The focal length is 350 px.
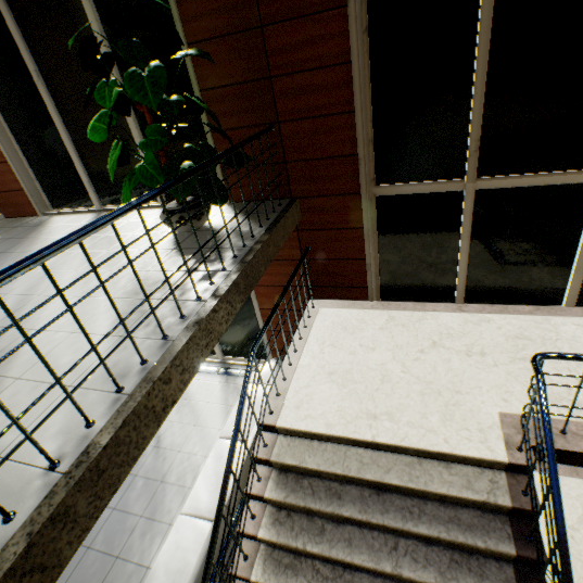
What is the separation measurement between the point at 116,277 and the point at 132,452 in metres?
2.13

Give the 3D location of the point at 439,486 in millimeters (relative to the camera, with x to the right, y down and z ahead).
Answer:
(1365, 1796, 3244)

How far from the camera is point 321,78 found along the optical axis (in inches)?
156

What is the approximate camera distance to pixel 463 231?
4588 millimetres

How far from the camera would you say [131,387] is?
2248 millimetres

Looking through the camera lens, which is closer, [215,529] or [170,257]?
[215,529]

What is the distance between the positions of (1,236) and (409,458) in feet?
22.8

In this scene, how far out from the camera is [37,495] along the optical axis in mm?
1731

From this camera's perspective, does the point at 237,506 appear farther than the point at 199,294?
Yes

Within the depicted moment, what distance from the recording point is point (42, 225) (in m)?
5.99

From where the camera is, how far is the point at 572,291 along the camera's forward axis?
4.61 metres

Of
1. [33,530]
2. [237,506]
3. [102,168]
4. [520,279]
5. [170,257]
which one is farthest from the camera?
[102,168]

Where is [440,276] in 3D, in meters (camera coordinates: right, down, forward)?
(2.21, -0.23, 5.11)

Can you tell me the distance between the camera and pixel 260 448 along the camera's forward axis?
3894 mm

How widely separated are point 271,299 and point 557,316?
414 cm

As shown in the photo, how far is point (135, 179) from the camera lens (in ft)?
13.6

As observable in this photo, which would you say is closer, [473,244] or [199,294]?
[199,294]

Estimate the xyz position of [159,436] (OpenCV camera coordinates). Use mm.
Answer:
(-2320, 2540, 6216)

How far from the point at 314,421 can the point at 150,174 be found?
3.17 meters

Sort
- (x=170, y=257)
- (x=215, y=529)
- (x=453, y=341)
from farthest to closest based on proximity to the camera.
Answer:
(x=453, y=341) > (x=170, y=257) > (x=215, y=529)

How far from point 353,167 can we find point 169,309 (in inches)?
115

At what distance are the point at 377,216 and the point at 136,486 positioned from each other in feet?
18.0

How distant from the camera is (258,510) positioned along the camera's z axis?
370 cm
